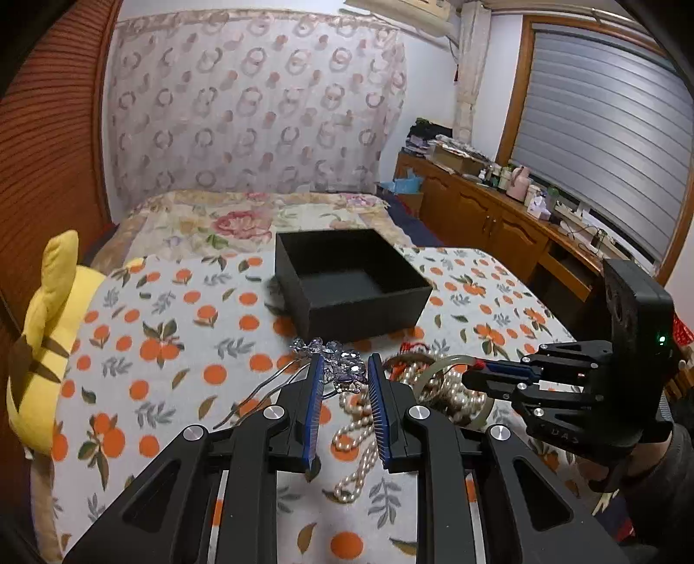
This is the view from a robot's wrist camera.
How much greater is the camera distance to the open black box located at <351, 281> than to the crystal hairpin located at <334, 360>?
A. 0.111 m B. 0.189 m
B
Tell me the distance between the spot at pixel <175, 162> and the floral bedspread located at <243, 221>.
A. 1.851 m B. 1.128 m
B
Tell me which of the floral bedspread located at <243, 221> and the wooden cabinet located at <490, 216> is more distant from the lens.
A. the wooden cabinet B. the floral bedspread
A
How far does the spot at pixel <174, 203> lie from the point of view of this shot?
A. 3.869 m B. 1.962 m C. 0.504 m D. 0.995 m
D
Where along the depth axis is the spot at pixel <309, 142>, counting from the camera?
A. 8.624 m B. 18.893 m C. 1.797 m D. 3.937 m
C
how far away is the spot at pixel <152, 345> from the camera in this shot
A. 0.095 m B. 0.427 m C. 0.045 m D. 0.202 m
D
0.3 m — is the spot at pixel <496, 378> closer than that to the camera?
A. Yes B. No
A
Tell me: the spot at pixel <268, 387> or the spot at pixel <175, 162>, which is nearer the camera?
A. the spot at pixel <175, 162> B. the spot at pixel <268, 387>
B
